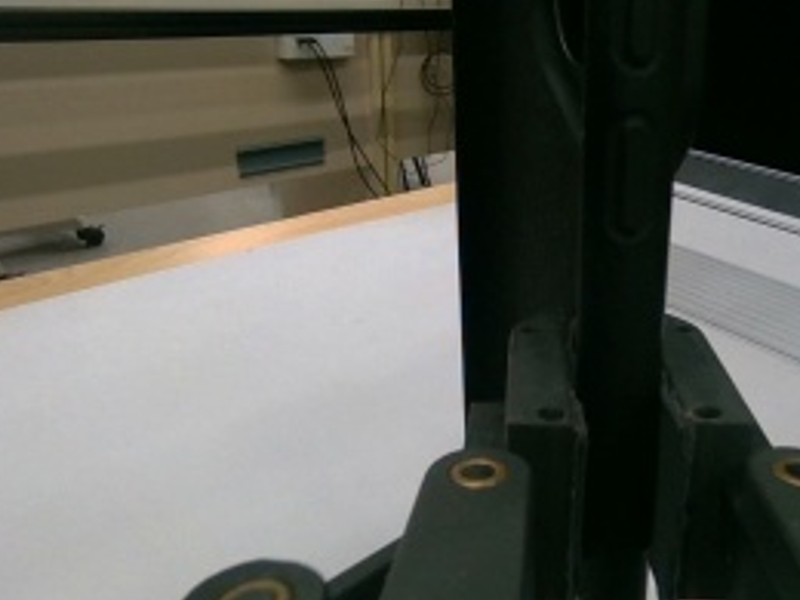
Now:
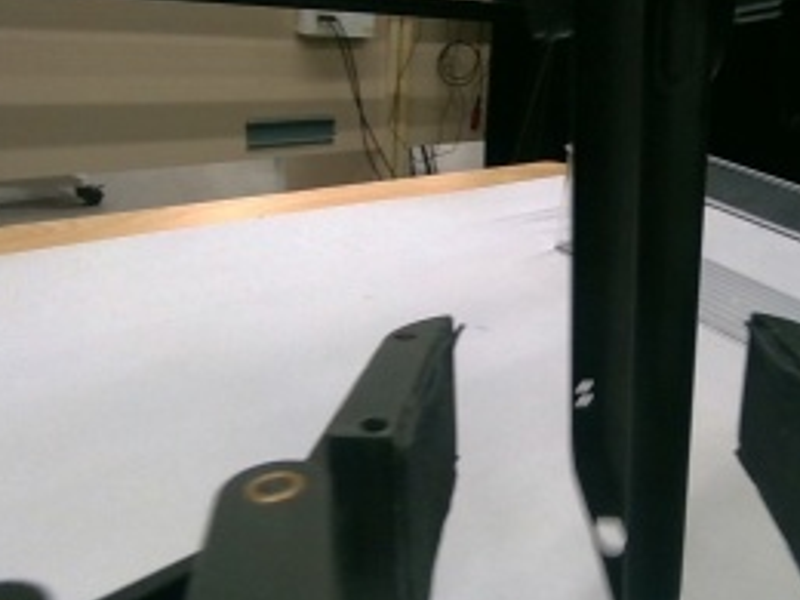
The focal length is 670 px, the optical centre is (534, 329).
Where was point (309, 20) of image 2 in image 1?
[289, 44]
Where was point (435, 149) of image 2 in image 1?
[427, 159]
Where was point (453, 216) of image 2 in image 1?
[440, 231]
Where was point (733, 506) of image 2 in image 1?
hidden
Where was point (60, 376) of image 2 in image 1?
[63, 426]
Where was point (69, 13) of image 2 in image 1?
[53, 61]
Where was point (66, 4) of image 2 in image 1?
[50, 52]
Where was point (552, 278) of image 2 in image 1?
hidden
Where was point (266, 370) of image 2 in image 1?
[262, 402]
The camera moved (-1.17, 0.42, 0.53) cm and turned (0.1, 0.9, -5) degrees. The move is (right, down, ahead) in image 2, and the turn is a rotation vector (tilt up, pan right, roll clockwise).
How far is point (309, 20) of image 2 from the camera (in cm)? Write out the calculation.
Same point in image 1: (289, 44)
Lens distortion: small
Without the rotation = (289, 44) rotated by (-0.1, -0.9, 5) degrees = (303, 23)
Disparity in x = 303 − 309 = -6 px, too small to triangulate
Depth by eye ≈ 142.1 cm
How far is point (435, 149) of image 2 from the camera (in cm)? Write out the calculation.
Same point in image 1: (427, 159)
Lens distortion: small
Without the rotation = (427, 159) rotated by (-0.1, -0.9, 5) degrees = (431, 151)
Disparity in x = 431 − 435 = -4 px, too small to triangulate
Depth by eye ≈ 182.1 cm
